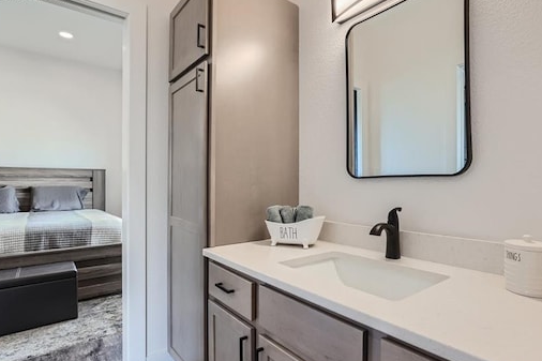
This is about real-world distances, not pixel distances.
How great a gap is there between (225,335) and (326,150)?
981mm

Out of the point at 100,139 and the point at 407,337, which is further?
the point at 100,139

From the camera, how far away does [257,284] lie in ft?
3.38

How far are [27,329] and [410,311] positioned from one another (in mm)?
2852

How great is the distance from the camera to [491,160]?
0.97m

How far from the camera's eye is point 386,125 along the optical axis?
129 cm

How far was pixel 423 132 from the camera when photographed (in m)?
1.16

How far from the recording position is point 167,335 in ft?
5.85

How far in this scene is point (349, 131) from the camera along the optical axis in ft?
4.61

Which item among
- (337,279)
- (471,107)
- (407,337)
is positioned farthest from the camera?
(337,279)

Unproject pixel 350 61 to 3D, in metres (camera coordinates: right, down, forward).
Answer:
(0.38, -0.56, 1.42)

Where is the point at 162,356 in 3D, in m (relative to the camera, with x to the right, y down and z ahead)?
(-0.66, 1.07, 1.78)

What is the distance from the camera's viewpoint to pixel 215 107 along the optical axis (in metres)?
1.36

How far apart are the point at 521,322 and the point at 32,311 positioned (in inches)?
118

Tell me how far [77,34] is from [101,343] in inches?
137

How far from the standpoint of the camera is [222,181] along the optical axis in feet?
4.50

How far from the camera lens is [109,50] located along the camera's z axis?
4.13m

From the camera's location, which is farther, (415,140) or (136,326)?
(136,326)

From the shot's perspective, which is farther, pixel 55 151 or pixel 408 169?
pixel 55 151

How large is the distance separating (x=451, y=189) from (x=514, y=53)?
0.46 meters

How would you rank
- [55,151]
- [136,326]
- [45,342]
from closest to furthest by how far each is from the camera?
[136,326]
[45,342]
[55,151]

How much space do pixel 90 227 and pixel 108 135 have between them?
2.29m

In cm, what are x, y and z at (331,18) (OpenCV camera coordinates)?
(30, -81, 151)
